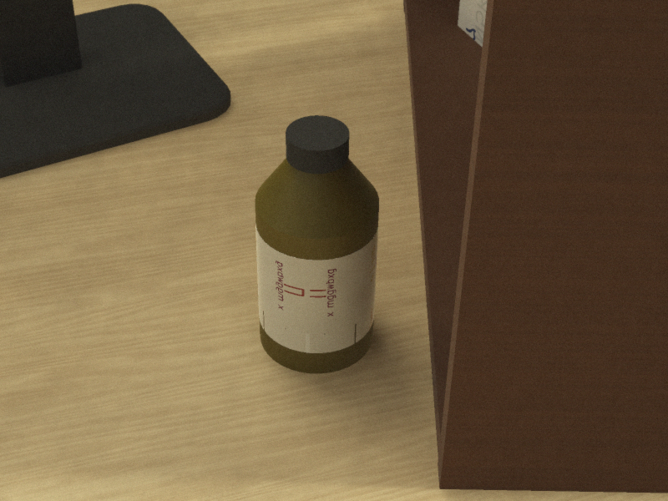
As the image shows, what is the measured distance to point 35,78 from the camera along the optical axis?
0.803 metres

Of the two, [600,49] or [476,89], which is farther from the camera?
[476,89]

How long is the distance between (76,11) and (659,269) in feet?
1.928

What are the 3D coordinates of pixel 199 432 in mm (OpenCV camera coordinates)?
(-66, 90, 569)

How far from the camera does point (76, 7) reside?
35.70 inches

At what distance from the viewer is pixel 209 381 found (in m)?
0.596

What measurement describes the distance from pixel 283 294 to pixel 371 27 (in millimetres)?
374

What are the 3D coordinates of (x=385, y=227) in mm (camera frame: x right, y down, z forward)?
(31, -14, 697)

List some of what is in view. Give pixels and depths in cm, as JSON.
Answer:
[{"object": "bottle", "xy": [316, 251], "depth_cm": 54.9}]

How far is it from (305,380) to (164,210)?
0.168m

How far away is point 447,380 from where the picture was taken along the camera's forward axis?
513 millimetres

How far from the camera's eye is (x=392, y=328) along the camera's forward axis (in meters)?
0.628

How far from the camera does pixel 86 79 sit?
80.5 cm

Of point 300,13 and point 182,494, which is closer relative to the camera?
point 182,494

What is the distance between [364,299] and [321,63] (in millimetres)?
309

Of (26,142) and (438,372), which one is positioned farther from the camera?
(26,142)

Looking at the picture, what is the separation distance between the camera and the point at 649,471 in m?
0.534

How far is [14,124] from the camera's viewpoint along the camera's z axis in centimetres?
76.0
